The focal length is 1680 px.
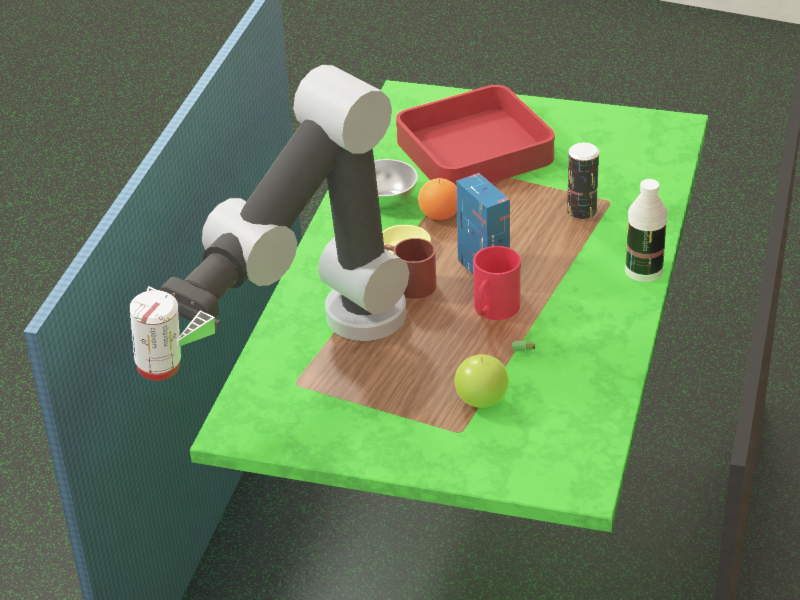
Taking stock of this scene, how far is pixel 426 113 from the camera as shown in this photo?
3.231 m

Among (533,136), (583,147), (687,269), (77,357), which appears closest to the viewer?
(77,357)

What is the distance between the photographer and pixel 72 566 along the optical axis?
11.007ft

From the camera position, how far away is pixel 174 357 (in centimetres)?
246.6

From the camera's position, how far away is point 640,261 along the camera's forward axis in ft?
9.276

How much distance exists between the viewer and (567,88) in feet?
15.505

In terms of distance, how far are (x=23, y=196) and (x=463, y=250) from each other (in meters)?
1.877

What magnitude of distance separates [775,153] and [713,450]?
1172 millimetres

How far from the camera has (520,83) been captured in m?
4.756

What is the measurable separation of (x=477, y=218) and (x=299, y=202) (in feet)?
1.197

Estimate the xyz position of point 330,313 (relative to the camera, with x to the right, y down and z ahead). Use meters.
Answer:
(-0.114, 0.022, 2.760)

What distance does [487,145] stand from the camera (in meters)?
3.195

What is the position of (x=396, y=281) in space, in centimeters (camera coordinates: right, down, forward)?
(-0.6, -3.0, 272.5)

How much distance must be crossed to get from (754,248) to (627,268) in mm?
1336

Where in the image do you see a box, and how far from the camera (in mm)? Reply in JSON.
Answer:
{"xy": [480, 218], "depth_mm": 2783}

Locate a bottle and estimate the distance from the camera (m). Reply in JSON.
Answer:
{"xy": [646, 234], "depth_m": 2.791}

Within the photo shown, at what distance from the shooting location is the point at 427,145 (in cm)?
320.3

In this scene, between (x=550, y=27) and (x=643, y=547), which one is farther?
(x=550, y=27)

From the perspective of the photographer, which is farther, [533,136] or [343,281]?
[533,136]
